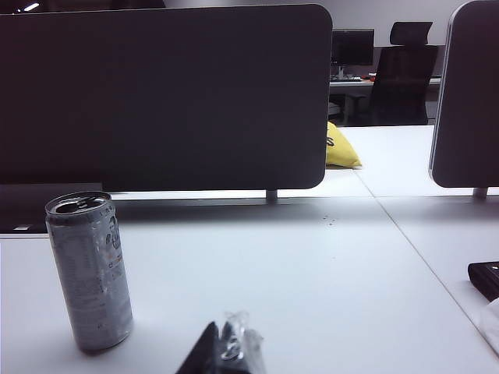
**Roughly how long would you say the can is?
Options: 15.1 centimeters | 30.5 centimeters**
15.1 centimeters

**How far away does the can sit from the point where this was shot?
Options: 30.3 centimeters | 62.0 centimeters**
30.3 centimeters

